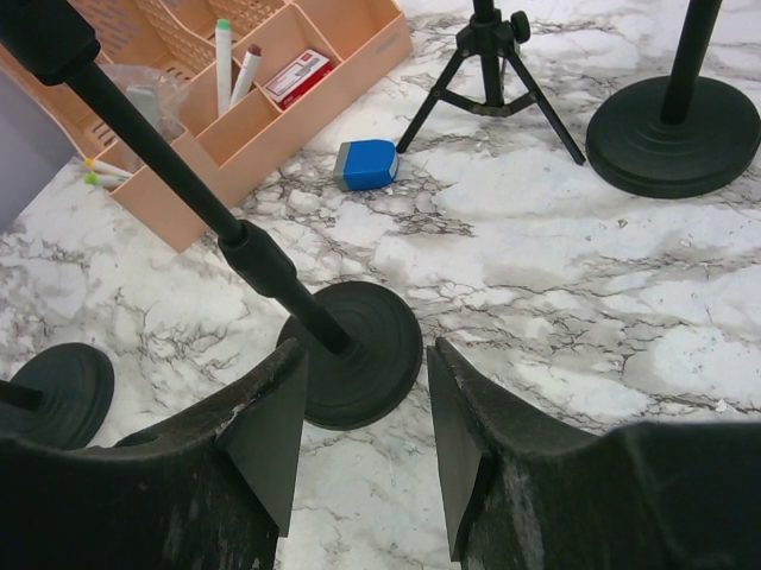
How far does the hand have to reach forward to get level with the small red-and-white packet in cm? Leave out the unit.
37.7
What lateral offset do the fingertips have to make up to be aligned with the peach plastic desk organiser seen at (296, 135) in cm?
left by 7.9
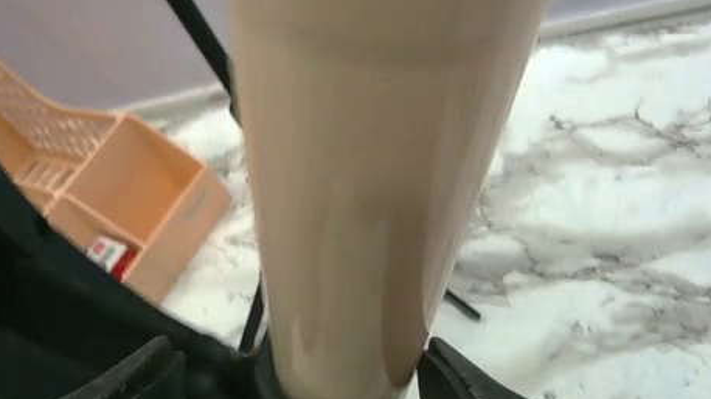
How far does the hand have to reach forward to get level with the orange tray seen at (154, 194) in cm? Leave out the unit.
30.6
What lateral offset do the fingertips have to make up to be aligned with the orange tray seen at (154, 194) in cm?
left by 13.5
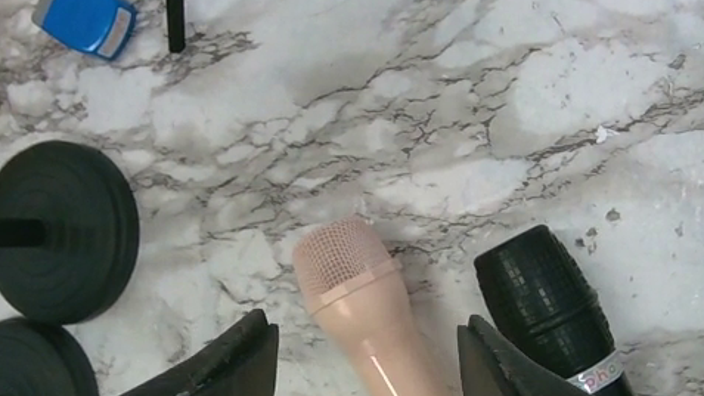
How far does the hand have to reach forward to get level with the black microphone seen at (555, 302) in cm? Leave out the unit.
5.4
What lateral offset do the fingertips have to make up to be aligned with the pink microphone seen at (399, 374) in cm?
right by 1.1
